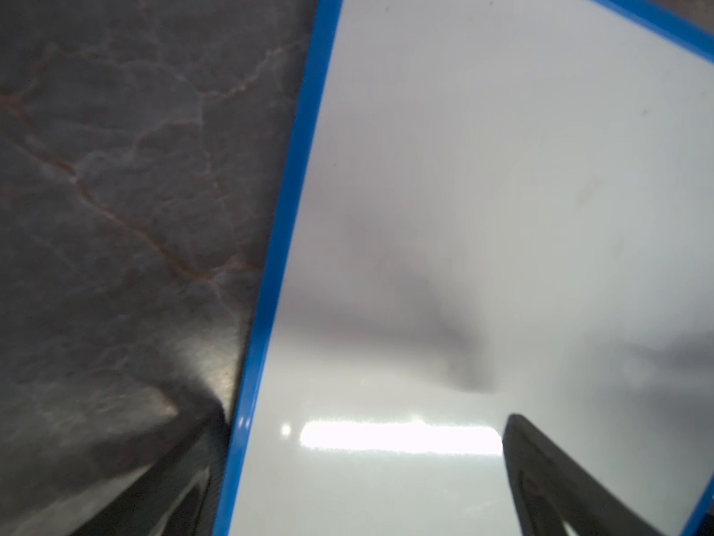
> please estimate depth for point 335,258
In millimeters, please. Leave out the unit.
90
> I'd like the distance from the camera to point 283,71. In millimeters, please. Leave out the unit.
73
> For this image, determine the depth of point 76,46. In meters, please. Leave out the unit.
0.058
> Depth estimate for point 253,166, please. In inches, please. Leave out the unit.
3.0
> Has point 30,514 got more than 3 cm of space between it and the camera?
yes
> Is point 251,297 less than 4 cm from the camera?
no
